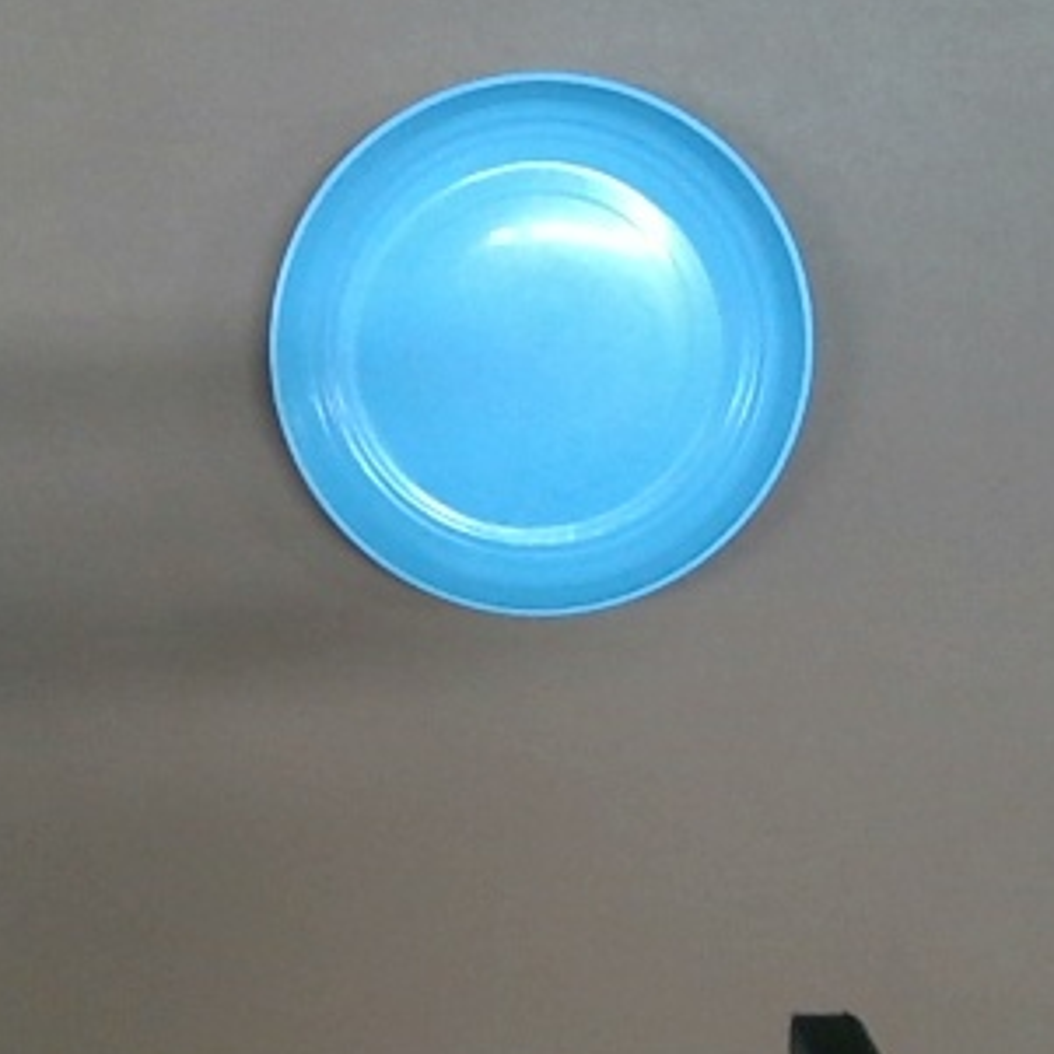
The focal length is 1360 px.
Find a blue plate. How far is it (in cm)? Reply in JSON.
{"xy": [541, 302], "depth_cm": 50.6}
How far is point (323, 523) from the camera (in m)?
0.531
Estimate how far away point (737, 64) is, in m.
0.490
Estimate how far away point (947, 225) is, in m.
0.502
